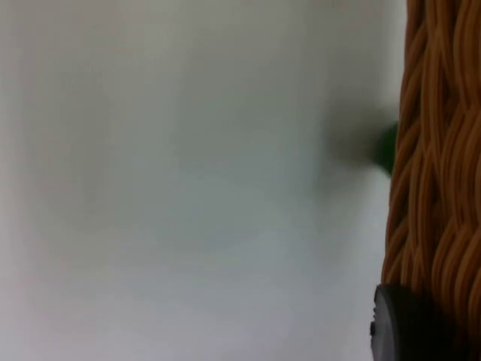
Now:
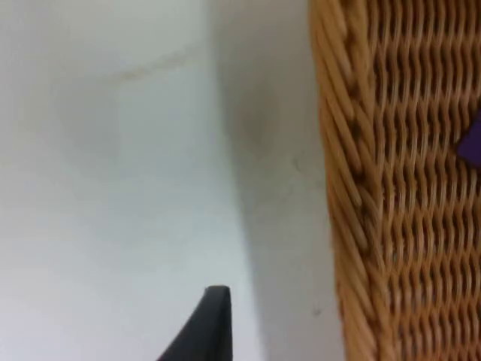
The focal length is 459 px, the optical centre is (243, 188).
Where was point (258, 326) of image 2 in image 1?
out of view
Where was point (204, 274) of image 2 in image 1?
out of view
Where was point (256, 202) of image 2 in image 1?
out of view
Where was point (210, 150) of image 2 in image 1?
out of view
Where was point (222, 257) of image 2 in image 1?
out of view
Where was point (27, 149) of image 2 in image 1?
out of view
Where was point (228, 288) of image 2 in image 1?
on the gripper
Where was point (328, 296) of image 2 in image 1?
out of view
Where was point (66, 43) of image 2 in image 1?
out of view
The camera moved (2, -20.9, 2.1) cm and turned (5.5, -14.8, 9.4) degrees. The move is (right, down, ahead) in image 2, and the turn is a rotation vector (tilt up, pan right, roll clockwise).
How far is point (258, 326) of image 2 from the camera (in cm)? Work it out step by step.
Same point in image 1: out of view, so can't triangulate
Depth by eye ≈ 22.1 cm
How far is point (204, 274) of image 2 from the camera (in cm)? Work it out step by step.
Same point in image 1: out of view, so can't triangulate
Depth by eye ≈ 21.1 cm
